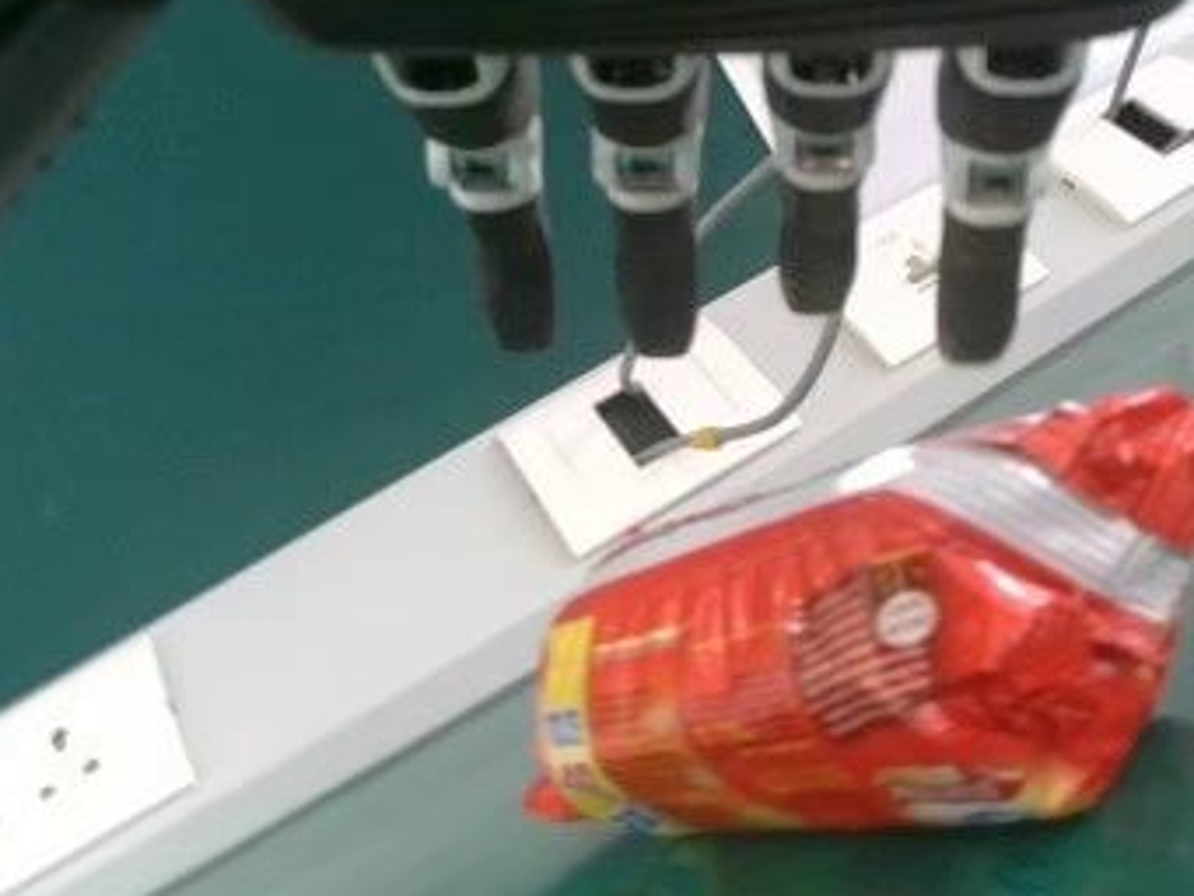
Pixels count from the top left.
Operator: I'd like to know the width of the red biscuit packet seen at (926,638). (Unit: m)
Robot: 0.050 m.
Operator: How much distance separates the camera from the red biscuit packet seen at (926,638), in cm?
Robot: 16.1 cm.
